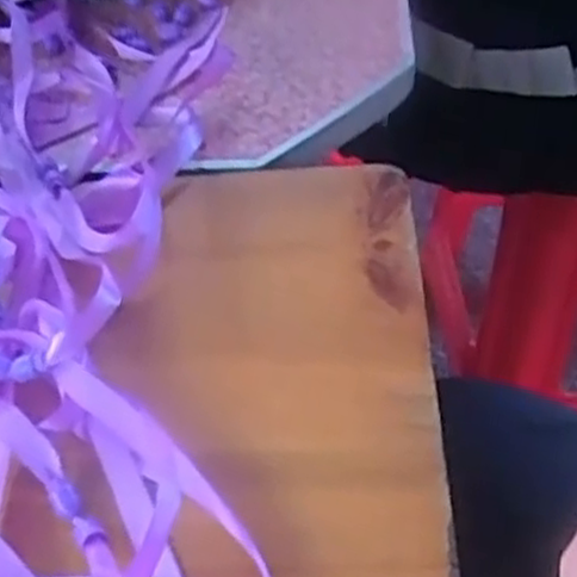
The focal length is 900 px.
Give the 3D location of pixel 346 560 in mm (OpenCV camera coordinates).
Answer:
(16, 77, 258)

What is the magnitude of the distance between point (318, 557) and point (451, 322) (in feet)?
2.852

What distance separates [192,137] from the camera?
387 millimetres

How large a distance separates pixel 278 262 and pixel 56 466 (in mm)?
107

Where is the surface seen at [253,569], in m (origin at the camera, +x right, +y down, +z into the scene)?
(-0.010, 0.078, 0.256)

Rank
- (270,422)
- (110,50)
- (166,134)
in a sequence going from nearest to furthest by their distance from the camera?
1. (270,422)
2. (166,134)
3. (110,50)

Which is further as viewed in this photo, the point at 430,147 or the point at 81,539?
the point at 430,147

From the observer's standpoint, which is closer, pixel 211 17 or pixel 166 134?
pixel 166 134

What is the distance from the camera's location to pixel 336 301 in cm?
31.6

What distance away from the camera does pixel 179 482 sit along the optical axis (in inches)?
10.82

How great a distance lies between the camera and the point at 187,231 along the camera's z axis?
0.348 metres

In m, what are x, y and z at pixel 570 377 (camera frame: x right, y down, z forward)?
(0.381, 0.120, 1.219)

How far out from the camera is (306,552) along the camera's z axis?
0.261 meters

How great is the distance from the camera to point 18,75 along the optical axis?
1.357 ft

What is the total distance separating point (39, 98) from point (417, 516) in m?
0.262

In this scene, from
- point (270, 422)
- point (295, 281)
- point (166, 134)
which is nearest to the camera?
point (270, 422)

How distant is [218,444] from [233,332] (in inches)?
1.70

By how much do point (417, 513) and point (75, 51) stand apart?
290 millimetres

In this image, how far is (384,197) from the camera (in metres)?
0.350

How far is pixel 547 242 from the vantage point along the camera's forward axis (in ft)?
2.703

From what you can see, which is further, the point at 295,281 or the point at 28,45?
the point at 28,45

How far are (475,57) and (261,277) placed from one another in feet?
1.138

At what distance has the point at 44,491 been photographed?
27.5 centimetres
